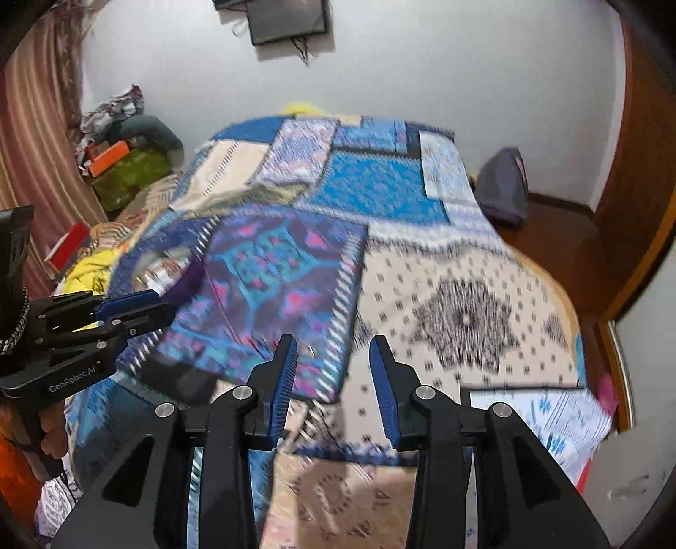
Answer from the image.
Of the patchwork-quilted bed at pixel [465, 270] and the point at [516, 238], the more remote from the camera is the point at [516, 238].
As for the point at [227, 423] and the point at [292, 316], the farther away is the point at [292, 316].
Along the camera's viewing axis, the point at [292, 66] is one hundred two centimetres out.
